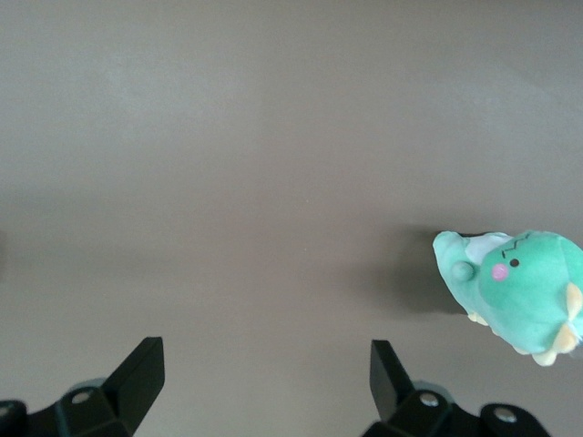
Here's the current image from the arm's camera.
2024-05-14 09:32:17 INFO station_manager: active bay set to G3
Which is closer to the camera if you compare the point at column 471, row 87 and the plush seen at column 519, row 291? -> plush seen at column 519, row 291
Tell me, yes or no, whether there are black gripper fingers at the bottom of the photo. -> Yes, two black gripper fingers are visible at the bottom.
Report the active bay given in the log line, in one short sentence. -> The active bay is G3.
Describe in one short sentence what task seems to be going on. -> A gripper seems to be getting ready to pick up an object from a plain surface.
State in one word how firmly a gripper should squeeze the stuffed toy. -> Gently
